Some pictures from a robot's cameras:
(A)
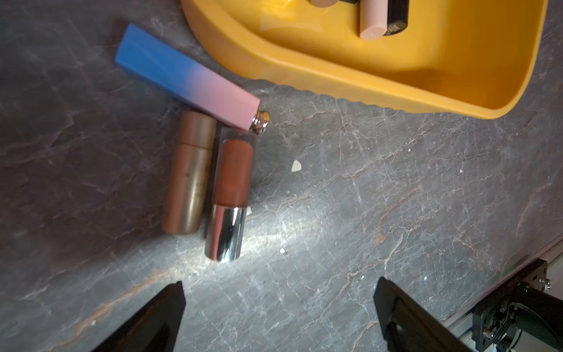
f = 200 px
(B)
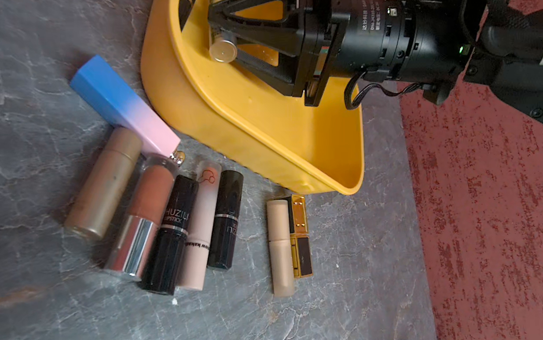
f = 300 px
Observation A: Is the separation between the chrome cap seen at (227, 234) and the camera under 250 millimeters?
yes
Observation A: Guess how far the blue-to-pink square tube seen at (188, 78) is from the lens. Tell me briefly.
Somewhere near 107 millimeters.
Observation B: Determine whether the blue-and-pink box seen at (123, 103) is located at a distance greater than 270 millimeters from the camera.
no
